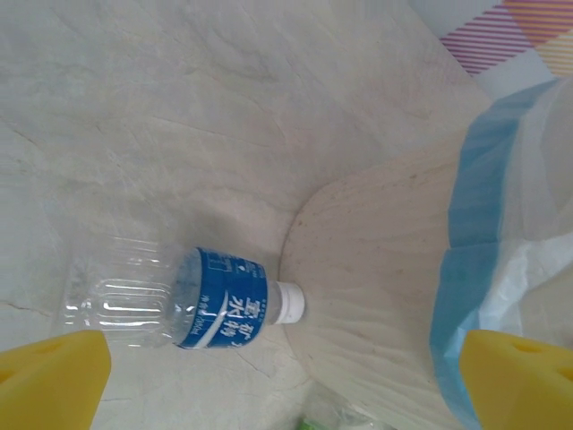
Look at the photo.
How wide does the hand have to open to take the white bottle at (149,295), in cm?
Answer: Somewhere near 6 centimeters.
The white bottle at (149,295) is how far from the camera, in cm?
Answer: Approximately 25 centimeters.
